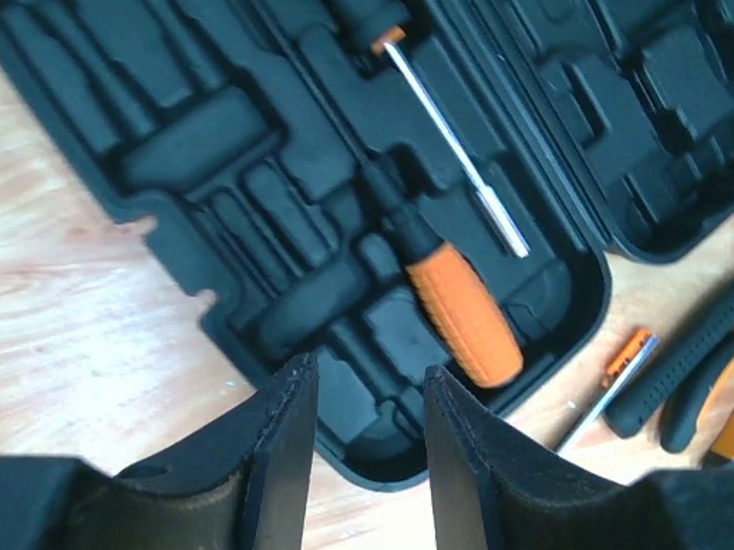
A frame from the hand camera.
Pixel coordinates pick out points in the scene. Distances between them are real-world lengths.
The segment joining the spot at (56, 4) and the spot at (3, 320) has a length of 0.113 m.
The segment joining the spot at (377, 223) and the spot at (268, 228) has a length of 0.043 m.
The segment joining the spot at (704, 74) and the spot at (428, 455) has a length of 0.229 m.
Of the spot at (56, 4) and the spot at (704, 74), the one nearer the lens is the spot at (56, 4).
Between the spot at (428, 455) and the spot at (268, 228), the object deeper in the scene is the spot at (268, 228).
